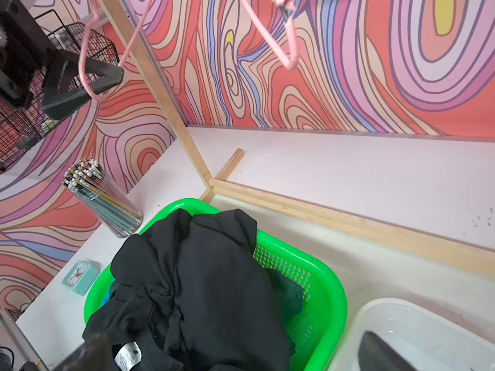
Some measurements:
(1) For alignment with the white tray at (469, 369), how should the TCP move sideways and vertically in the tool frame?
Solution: 27.1 centimeters to the right, then 21.0 centimeters down.
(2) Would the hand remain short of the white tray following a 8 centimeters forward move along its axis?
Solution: Yes.
